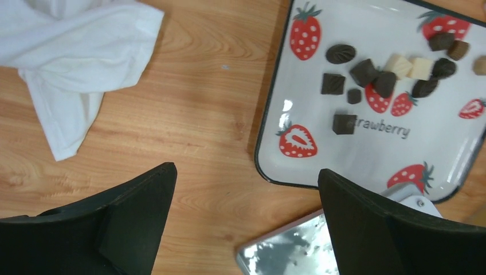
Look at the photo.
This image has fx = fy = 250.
Prompt: how far ahead along the gripper direction is the chocolate at (341,52)
I need it in cm. A rough figure will do.
Response: 20cm

Prompt: how far ahead along the gripper direction is the tray at (422,154)
I need it in cm. A rough figure will do.
Response: 15cm

Prompt: Checking alignment with the chocolate at (341,52): does the arm go left or right?
Response: Right

Prompt: Test item: indicate whether the tray at (422,154) is located left or right of the gripper.
Response: Right

